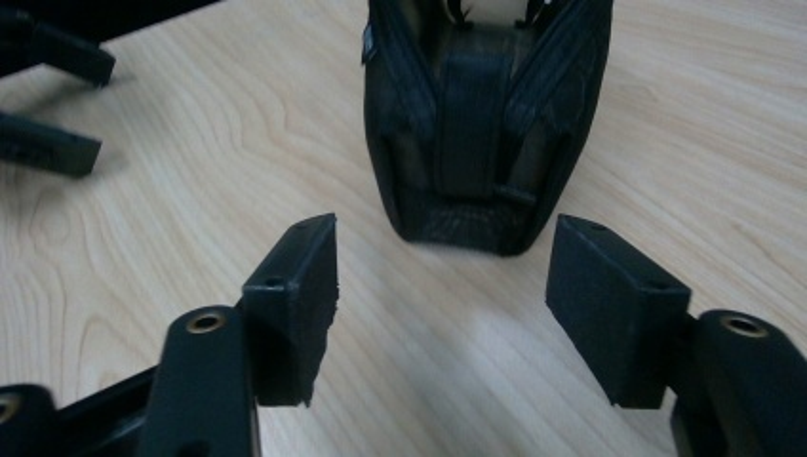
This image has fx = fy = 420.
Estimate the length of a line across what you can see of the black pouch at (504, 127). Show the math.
Physical span ≈ 7.1 cm
Edges: (366, 127), (589, 127)
Apparent span = 589 − 366 = 223 px
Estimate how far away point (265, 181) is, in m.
0.206
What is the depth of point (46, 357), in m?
0.156
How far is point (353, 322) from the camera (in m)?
0.155
